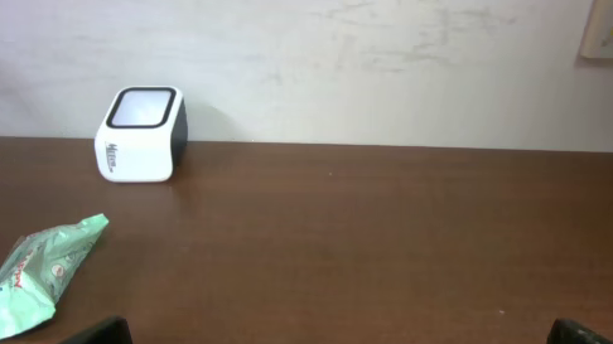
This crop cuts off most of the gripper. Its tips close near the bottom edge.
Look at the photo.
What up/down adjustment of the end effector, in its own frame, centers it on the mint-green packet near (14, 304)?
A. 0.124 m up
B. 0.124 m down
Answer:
B
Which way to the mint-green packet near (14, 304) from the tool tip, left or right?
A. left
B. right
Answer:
A
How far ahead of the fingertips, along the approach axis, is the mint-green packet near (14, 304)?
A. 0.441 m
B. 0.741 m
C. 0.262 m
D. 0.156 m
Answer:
D
